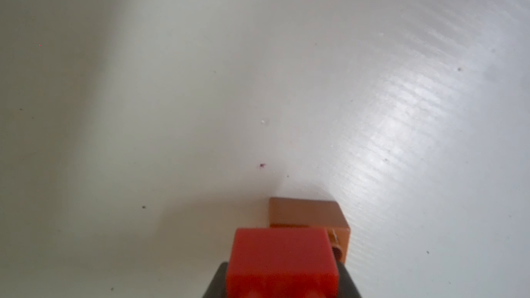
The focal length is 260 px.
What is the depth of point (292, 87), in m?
0.10
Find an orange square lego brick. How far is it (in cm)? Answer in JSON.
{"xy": [289, 212], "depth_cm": 10.4}
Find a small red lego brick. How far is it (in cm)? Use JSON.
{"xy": [282, 267], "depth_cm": 7.2}
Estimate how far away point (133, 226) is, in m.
0.11
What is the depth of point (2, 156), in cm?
10.3
